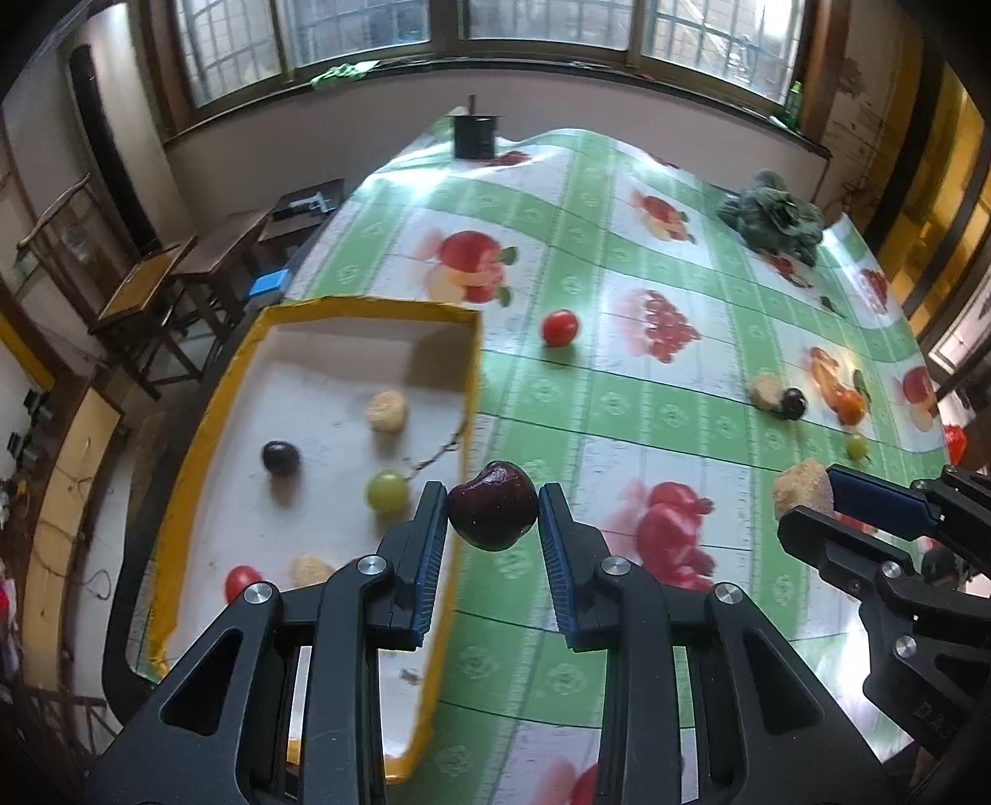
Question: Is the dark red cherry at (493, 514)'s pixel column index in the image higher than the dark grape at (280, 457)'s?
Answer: yes

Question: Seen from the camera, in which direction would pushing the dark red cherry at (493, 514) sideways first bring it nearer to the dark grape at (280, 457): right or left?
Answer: left

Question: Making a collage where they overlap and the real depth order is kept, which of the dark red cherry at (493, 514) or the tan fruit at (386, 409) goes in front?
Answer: the dark red cherry

